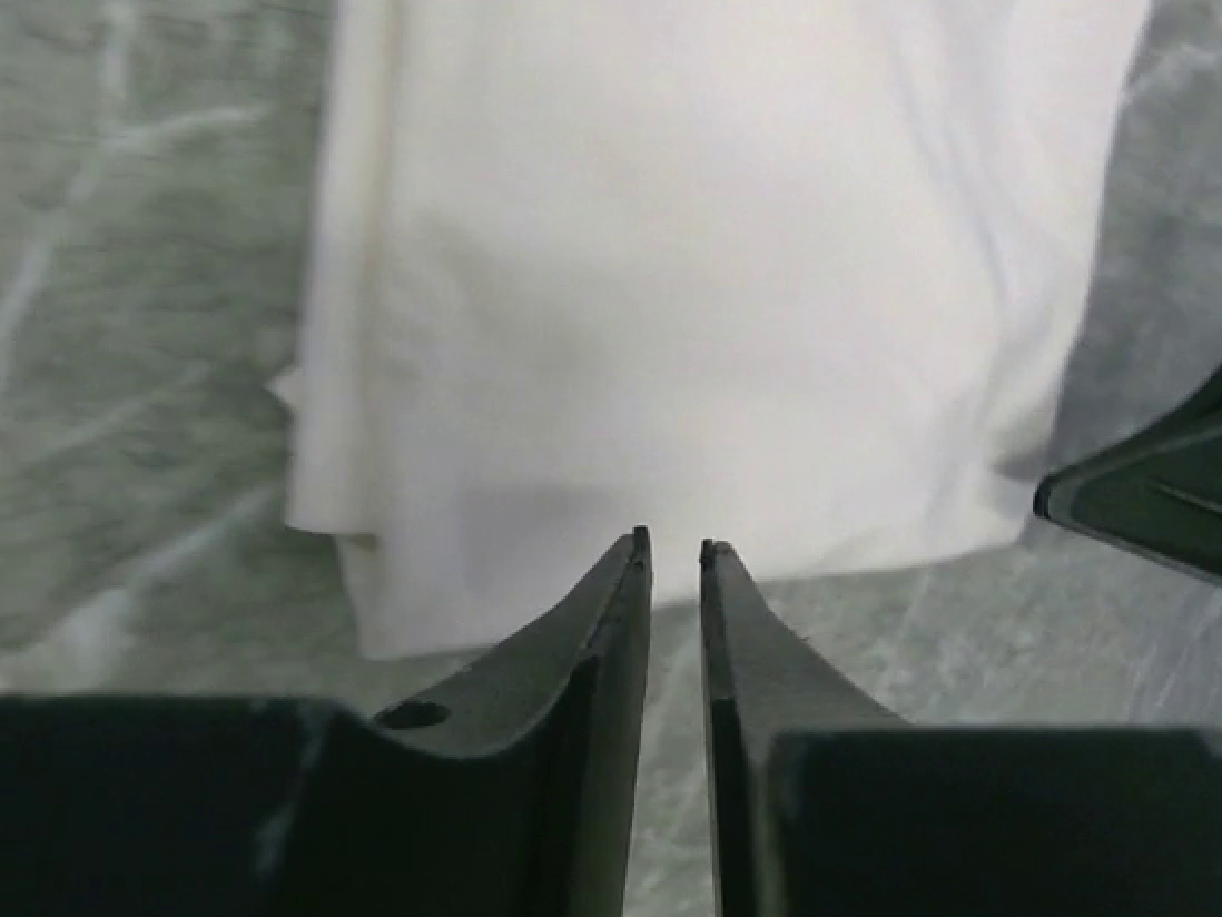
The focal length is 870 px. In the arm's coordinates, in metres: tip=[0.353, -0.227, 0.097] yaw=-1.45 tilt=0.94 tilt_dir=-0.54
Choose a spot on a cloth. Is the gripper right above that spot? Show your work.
Cloth: pixel (704, 223)
Where the gripper would land: (490, 483)
Offset right in the image ≈ 0.062 m
Offset up in the image ≈ 0.061 m
Image right, in the arm's axes = (cos(yaw), sin(yaw)) = (cos(-1.45), sin(-1.45)) = (0.121, -0.993)
Image up, in the arm's axes = (-sin(yaw), cos(yaw)) = (0.993, 0.121)
Move = offset right × image right + offset up × image up = 0.062 × (0.121, -0.993) + 0.061 × (0.993, 0.121) = (0.068, -0.054) m
New position = tip + move = (0.353, -0.227) + (0.068, -0.054) = (0.421, -0.281) m
Distance to move = √(0.068² + (-0.054)²) = 0.087 m
Lined up (within 0.02 m)? 0.087 ≥ 0.02, so no
